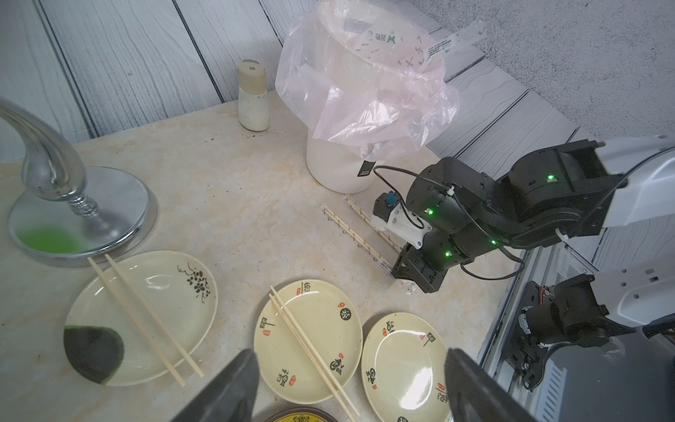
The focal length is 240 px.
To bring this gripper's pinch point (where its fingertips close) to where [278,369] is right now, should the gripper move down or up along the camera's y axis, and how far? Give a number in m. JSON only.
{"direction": "down", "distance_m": 0.128}

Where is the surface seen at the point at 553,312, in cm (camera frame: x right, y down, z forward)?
(35.4, 14.1, 40.1)

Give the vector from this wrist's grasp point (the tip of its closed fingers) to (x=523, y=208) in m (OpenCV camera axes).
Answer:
(0.168, -0.065, 0.127)

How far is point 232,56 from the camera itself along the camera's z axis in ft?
1.581

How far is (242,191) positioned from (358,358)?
0.321m

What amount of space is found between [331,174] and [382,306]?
0.239 meters

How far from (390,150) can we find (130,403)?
0.414 meters

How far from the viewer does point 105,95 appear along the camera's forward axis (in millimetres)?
384

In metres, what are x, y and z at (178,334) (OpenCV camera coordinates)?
(-0.212, 0.131, 0.297)

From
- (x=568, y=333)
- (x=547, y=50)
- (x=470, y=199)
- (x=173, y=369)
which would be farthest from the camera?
(x=547, y=50)

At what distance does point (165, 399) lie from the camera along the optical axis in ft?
0.874

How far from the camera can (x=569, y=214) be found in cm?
20.3

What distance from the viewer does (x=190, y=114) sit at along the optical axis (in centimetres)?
47.3

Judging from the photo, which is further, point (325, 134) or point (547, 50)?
point (547, 50)

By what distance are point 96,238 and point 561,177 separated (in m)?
0.528

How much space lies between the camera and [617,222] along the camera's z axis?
0.688ft

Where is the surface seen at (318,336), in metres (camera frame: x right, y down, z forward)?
(-0.040, 0.153, 0.341)

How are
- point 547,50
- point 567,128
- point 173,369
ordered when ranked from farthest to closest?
point 567,128 → point 547,50 → point 173,369

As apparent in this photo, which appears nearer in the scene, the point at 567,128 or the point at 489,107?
the point at 567,128

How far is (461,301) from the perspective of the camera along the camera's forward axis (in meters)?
0.441

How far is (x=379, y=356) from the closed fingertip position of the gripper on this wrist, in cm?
29.1

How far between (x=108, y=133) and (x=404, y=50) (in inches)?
20.69

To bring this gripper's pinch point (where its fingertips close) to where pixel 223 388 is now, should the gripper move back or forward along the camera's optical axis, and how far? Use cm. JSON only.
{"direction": "back", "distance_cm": 2.5}

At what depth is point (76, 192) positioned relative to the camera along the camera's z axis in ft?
0.932

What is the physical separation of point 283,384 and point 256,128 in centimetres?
43.9

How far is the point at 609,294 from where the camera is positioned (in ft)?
1.060

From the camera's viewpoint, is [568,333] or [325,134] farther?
[568,333]
